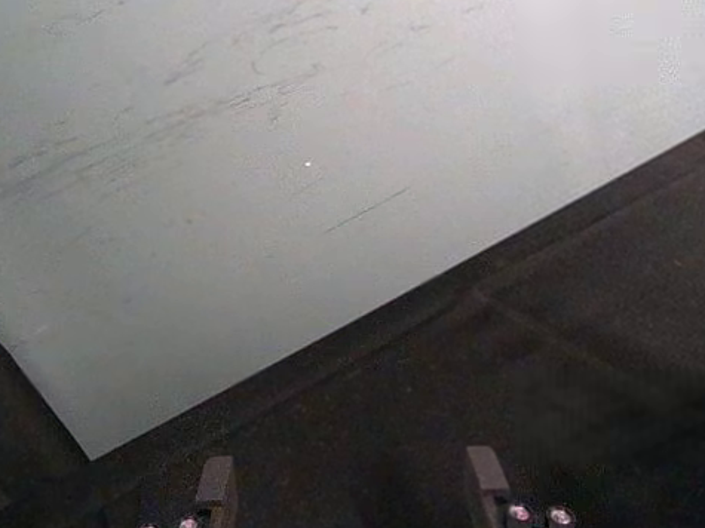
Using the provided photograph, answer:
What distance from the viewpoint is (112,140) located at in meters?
0.619

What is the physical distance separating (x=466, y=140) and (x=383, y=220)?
0.509ft

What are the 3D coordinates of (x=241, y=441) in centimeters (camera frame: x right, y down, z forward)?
(-7.1, 11.2, 37.1)

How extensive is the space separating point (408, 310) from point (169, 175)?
1.187ft

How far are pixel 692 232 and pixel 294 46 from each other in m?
0.452

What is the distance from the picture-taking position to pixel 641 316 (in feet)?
1.171

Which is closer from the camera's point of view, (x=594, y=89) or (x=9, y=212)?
(x=9, y=212)

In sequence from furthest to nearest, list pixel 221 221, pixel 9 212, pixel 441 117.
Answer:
1. pixel 441 117
2. pixel 221 221
3. pixel 9 212

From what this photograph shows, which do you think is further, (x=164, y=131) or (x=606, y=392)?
(x=164, y=131)

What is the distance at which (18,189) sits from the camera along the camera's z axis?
0.601 m

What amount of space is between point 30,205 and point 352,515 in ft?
1.646

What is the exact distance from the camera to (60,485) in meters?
0.397

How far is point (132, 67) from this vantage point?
60.3cm

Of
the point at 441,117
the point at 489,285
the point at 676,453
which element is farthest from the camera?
the point at 441,117

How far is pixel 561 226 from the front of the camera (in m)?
0.452

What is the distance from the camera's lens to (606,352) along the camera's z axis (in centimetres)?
34.3

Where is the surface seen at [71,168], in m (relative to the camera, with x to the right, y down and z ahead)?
(-0.303, -0.104, 0.614)

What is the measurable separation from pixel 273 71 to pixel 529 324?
1.415ft

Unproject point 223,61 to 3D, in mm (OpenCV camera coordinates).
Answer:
(-143, -225, 634)

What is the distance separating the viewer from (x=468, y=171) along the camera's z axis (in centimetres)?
80.0

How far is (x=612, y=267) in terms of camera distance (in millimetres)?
397

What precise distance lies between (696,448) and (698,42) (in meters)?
0.809

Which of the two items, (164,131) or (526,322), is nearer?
(526,322)
